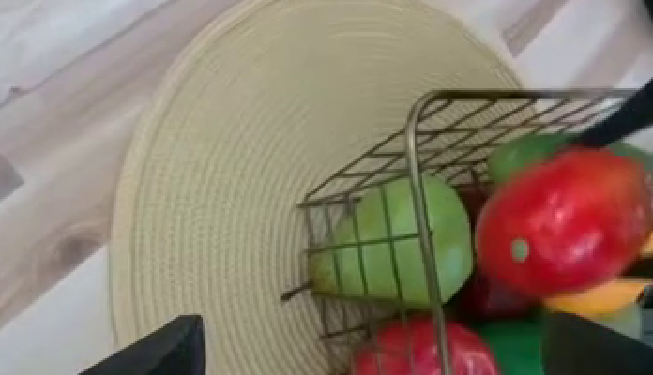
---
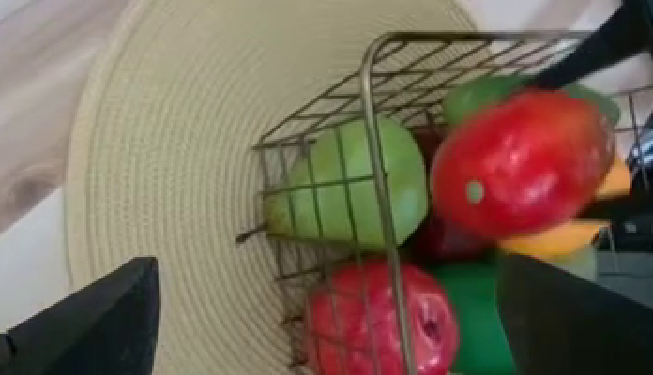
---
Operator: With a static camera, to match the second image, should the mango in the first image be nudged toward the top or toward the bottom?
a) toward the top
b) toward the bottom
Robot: a)
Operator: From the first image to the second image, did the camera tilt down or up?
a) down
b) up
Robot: a)
